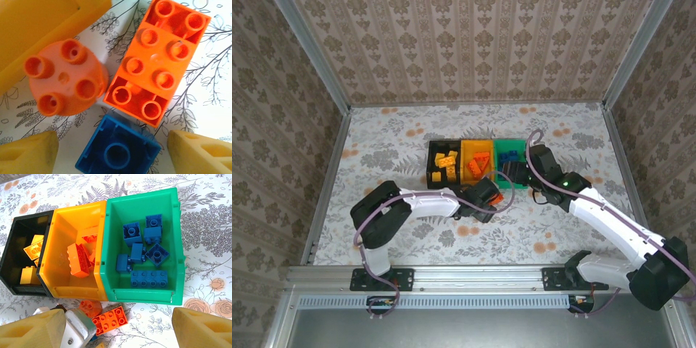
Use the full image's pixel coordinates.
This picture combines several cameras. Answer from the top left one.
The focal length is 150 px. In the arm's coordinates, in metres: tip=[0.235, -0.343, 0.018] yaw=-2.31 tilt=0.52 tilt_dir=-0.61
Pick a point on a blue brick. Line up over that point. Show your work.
Blue brick: pixel (118, 153)
Going straight down, the gripper lands at: (113, 136)
Gap right in the image ≈ 0.004 m
Gap up in the image ≈ -0.004 m
Image right, in the arm's axes = (cos(yaw), sin(yaw)) = (cos(-2.31), sin(-2.31)) = (-0.674, -0.739)
Image up, in the arm's axes = (-sin(yaw), cos(yaw)) = (0.739, -0.674)
Move = gap right × image right + gap up × image up = 0.004 × (-0.674, -0.739) + (-0.004) × (0.739, -0.674) = (-0.006, 0.000) m
Goal = tip + move = (0.235, -0.343) + (-0.006, 0.000) = (0.229, -0.343) m
Distance to move = √((-0.006)² + 0.000²) = 0.006 m
Already lined up (within 0.02 m)? 0.006 < 0.02, so yes
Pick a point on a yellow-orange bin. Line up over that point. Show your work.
Yellow-orange bin: pixel (32, 32)
Going straight down, the gripper lands at: (113, 136)
Gap right in the image ≈ -0.031 m
Gap up in the image ≈ 0.055 m
Image right, in the arm's axes = (cos(yaw), sin(yaw)) = (cos(-2.31), sin(-2.31)) = (-0.674, -0.739)
Image up, in the arm's axes = (-sin(yaw), cos(yaw)) = (0.739, -0.674)
Move = gap right × image right + gap up × image up = -0.031 × (-0.674, -0.739) + 0.055 × (0.739, -0.674) = (0.062, -0.014) m
Goal = tip + move = (0.235, -0.343) + (0.062, -0.014) = (0.297, -0.357) m
Distance to move = √(0.062² + (-0.014)²) = 0.064 m
Already lined up (within 0.02 m)? 0.064 ≥ 0.02, so no
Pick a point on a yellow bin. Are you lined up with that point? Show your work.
Yellow bin: pixel (32, 24)
Going straight down, the gripper lands at: (113, 136)
Gap right in the image ≈ -0.030 m
Gap up in the image ≈ 0.057 m
Image right, in the arm's axes = (cos(yaw), sin(yaw)) = (cos(-2.31), sin(-2.31)) = (-0.674, -0.739)
Image up, in the arm's axes = (-sin(yaw), cos(yaw)) = (0.739, -0.674)
Move = gap right × image right + gap up × image up = -0.030 × (-0.674, -0.739) + 0.057 × (0.739, -0.674) = (0.062, -0.016) m
Goal = tip + move = (0.235, -0.343) + (0.062, -0.016) = (0.297, -0.359) m
Distance to move = √(0.062² + (-0.016)²) = 0.064 m
Lined up (within 0.02 m)? 0.064 ≥ 0.02, so no
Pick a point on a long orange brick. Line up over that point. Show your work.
Long orange brick: pixel (159, 58)
Going straight down, the gripper lands at: (113, 136)
Gap right in the image ≈ 0.025 m
Gap up in the image ≈ 0.045 m
Image right, in the arm's axes = (cos(yaw), sin(yaw)) = (cos(-2.31), sin(-2.31)) = (-0.674, -0.739)
Image up, in the arm's axes = (-sin(yaw), cos(yaw)) = (0.739, -0.674)
Move = gap right × image right + gap up × image up = 0.025 × (-0.674, -0.739) + 0.045 × (0.739, -0.674) = (0.016, -0.049) m
Goal = tip + move = (0.235, -0.343) + (0.016, -0.049) = (0.251, -0.392) m
Distance to move = √(0.016² + (-0.049)²) = 0.052 m
Already lined up (within 0.02 m)? 0.052 ≥ 0.02, so no
